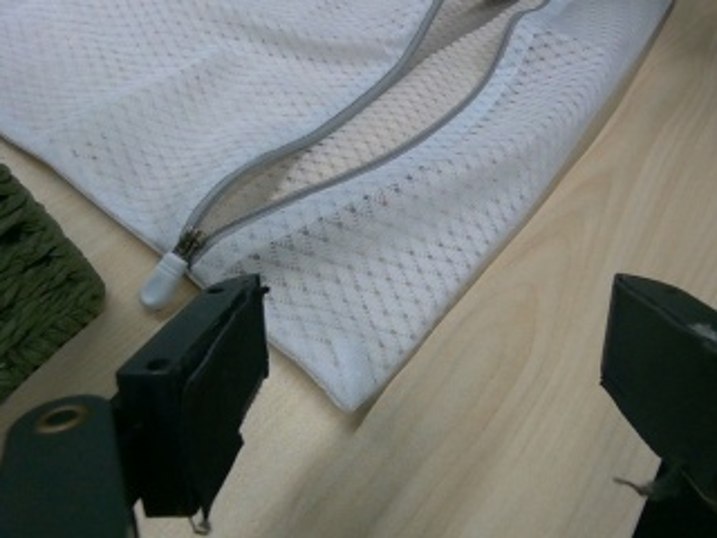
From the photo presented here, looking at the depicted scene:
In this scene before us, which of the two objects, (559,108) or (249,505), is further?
(559,108)

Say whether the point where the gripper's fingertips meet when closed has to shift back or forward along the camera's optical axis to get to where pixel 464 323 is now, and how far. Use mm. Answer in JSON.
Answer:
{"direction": "forward", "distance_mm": 54}

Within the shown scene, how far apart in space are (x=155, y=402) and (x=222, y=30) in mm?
237

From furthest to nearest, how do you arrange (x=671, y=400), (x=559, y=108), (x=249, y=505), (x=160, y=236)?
1. (x=559, y=108)
2. (x=160, y=236)
3. (x=249, y=505)
4. (x=671, y=400)

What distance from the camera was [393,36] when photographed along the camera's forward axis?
0.26 meters

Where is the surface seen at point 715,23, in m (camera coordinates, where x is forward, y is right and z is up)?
(0.291, 0.229, 0.158)

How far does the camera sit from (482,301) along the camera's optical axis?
170 millimetres

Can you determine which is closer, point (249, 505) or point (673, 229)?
point (249, 505)

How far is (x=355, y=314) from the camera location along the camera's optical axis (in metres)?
0.16

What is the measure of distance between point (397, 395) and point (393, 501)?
0.03m

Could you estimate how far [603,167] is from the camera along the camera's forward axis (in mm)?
211

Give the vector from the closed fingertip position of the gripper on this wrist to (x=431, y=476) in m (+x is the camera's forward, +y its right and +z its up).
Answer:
(0.026, 0.001, -0.053)

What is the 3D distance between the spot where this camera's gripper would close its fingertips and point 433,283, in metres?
0.06

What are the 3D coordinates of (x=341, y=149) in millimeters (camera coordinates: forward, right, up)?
(206, -7, 51)

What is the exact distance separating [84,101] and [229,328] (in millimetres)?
180

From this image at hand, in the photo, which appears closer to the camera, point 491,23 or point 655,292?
point 655,292

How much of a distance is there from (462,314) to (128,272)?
117mm

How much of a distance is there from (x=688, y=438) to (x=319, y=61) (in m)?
0.23

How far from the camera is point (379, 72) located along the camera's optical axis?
241 mm

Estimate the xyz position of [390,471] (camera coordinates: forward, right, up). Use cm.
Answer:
(13.8, 0.9, -5.8)

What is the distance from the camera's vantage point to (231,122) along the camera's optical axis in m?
0.21

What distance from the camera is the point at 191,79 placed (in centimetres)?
22.7

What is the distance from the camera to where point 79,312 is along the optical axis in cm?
15.8

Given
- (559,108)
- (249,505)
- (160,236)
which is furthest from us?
(559,108)

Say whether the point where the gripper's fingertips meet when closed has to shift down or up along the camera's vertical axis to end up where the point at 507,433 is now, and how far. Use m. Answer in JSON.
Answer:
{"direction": "down", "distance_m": 0.044}

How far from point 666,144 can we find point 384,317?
0.554 feet

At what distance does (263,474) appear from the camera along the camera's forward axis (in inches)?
5.42
